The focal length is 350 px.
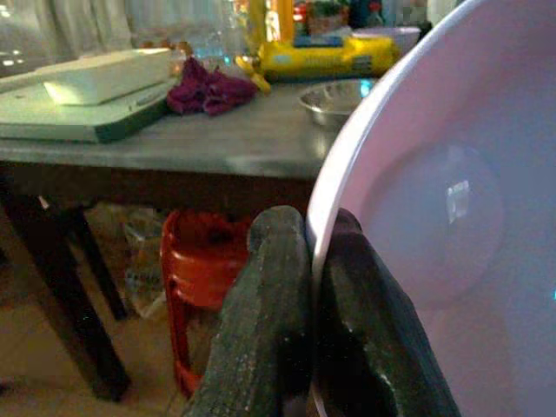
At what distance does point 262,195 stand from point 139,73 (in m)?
0.343

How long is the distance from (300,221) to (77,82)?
0.518 m

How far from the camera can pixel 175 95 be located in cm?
50.3

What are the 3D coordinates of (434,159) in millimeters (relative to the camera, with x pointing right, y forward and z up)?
(55, 125, 16)

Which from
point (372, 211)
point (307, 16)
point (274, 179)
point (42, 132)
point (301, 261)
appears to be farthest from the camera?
point (307, 16)

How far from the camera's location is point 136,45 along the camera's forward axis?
1017 mm

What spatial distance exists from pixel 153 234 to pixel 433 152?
0.866m

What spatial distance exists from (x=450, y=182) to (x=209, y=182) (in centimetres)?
28.7

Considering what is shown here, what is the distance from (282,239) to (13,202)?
66.2cm

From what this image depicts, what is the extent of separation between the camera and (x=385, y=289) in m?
0.062

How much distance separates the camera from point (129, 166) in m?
0.397

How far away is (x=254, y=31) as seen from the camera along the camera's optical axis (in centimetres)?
85.9

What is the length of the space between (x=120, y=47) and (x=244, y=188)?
892 millimetres

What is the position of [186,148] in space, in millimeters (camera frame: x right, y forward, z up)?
(-105, 393, 62)

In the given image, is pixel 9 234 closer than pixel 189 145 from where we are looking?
No

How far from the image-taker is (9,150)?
44.0cm

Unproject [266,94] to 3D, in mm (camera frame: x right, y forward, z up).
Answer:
(-22, 568, 178)

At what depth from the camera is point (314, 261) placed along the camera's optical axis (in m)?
0.071

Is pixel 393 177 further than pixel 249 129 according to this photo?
No

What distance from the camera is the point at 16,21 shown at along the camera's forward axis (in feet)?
3.673

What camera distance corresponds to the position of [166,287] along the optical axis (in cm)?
70.6

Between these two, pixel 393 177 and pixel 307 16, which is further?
pixel 307 16

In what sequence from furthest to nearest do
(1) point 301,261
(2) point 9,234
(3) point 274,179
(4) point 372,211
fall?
(2) point 9,234 > (3) point 274,179 > (4) point 372,211 > (1) point 301,261
